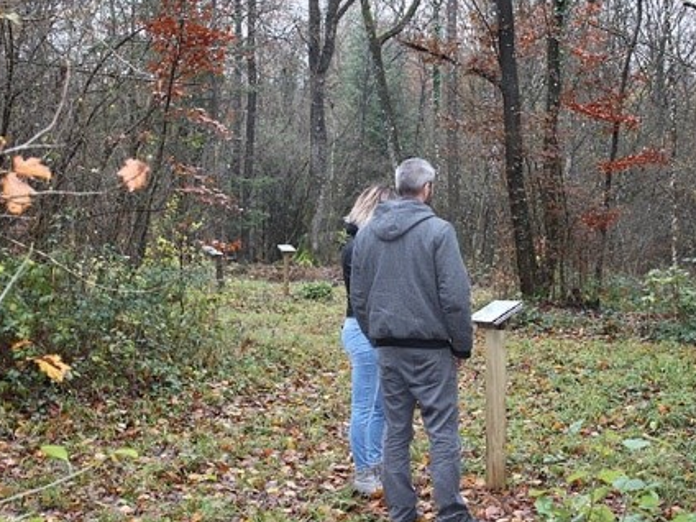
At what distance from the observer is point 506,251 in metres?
15.6

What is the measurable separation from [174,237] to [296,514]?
17.9ft

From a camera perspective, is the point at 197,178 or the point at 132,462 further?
the point at 197,178

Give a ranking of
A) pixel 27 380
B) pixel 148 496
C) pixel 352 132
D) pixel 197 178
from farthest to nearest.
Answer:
pixel 352 132 > pixel 197 178 > pixel 27 380 > pixel 148 496

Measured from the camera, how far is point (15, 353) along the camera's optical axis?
757cm

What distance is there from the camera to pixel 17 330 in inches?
303

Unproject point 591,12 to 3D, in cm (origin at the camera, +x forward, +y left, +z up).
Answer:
(1582, -440, 449)

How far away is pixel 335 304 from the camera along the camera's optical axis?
16.6 meters

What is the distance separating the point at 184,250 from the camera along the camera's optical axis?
33.7ft

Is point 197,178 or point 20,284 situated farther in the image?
point 197,178

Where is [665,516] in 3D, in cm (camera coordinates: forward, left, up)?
(515, -190, -153)

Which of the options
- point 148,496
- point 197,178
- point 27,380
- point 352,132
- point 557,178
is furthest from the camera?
point 352,132

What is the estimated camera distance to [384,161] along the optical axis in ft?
99.5

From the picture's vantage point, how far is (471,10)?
1539 cm

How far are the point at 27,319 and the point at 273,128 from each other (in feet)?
76.2

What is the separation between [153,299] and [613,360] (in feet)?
17.1

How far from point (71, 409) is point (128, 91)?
4.02 meters

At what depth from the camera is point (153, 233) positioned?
403 inches

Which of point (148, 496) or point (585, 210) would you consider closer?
point (148, 496)

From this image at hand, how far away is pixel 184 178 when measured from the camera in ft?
36.2

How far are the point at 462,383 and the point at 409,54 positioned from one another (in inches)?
974

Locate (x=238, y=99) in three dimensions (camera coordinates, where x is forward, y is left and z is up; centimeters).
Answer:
(2982, 361, 537)

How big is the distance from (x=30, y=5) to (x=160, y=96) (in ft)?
5.02
